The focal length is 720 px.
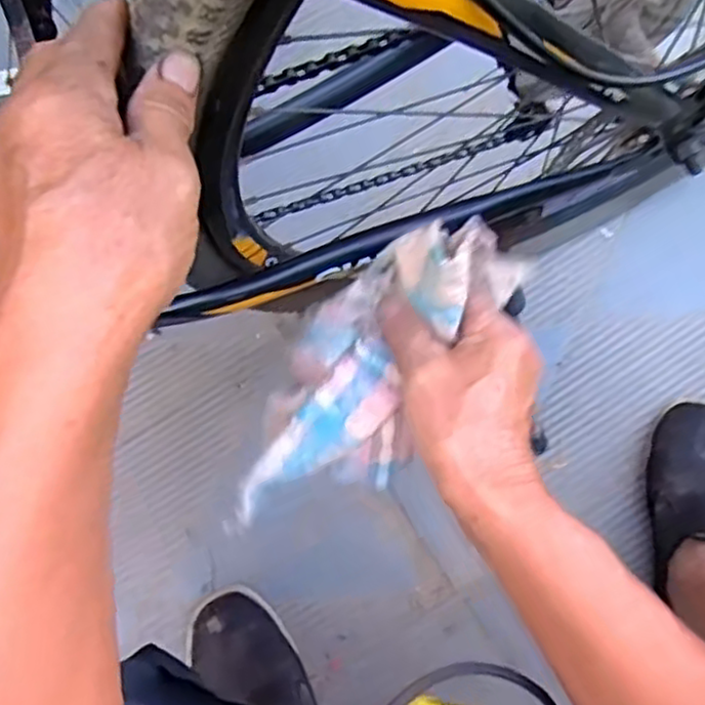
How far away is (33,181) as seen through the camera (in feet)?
0.722

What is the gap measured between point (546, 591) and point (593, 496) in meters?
0.380

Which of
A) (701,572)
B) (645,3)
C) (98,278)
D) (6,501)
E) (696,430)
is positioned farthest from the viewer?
(696,430)

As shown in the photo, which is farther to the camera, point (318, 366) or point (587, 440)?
point (587, 440)

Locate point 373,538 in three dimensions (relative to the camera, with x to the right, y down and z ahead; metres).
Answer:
(0.020, 0.175, 0.680)

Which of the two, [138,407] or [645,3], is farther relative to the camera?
[138,407]

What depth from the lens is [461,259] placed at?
342mm

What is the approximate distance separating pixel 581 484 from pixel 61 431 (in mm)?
576

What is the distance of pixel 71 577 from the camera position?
0.202 meters

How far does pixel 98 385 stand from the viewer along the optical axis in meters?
0.214

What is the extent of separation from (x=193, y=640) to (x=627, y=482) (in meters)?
0.428

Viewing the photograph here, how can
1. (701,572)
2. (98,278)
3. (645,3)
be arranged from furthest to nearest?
1. (701,572)
2. (645,3)
3. (98,278)

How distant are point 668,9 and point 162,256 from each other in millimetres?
402

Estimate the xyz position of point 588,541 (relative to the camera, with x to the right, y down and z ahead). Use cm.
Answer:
(10.6, 8.5, 32.6)

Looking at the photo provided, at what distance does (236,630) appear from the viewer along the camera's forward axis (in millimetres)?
629

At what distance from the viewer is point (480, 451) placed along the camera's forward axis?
1.129 feet

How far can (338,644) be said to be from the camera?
0.666m

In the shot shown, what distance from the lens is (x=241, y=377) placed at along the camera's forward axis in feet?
2.310

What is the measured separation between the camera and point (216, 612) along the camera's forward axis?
64.4cm

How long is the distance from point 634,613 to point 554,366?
0.417m

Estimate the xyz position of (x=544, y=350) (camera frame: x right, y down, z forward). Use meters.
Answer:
(0.189, -0.002, 0.712)

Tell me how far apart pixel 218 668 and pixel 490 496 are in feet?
1.303

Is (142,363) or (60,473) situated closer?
(60,473)
